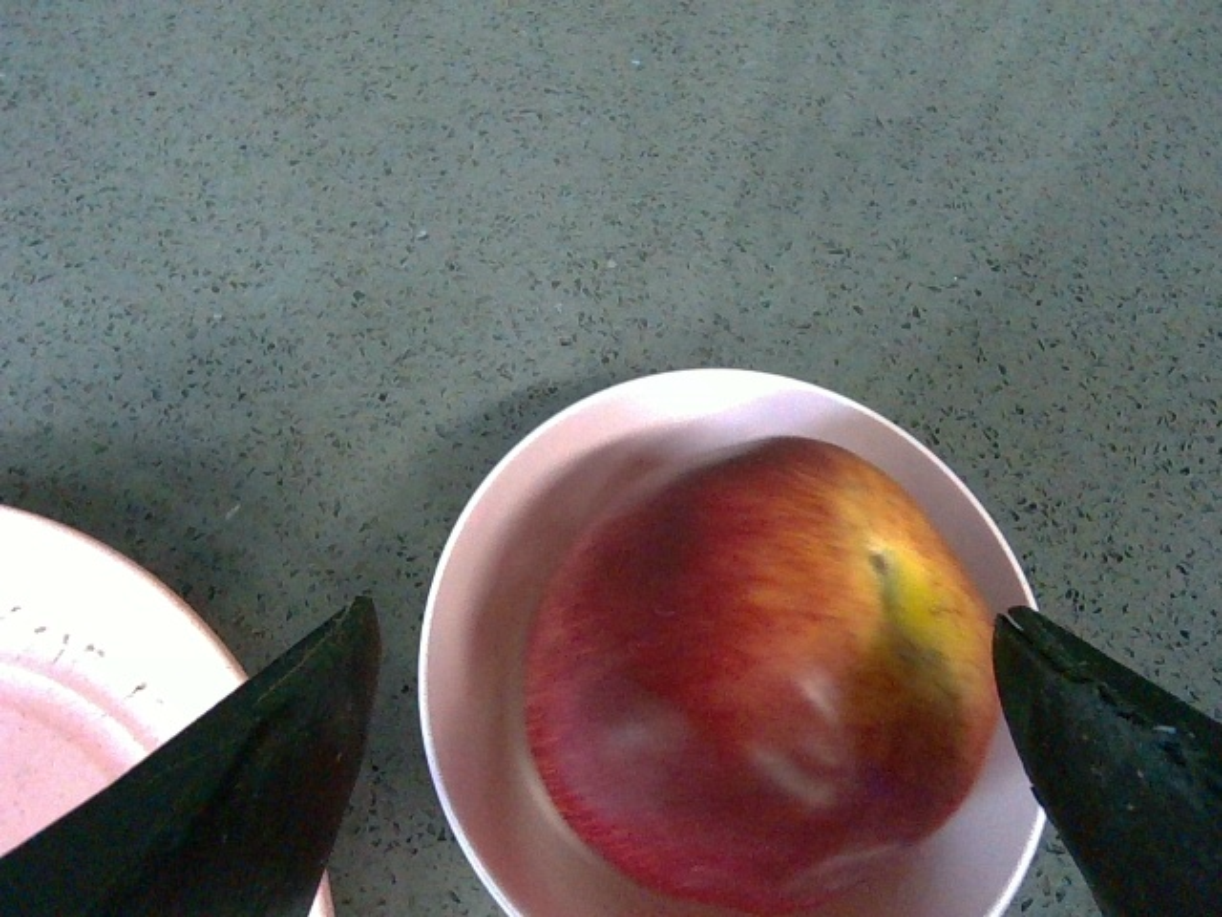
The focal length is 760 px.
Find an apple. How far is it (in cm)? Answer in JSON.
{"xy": [760, 688], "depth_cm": 10.6}
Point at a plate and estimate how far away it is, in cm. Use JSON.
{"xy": [111, 667], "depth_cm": 16.9}
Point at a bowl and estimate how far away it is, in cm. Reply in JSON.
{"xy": [646, 428], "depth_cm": 17.4}
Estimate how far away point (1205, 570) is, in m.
0.206
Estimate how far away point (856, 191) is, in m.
0.259
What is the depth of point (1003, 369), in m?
0.231
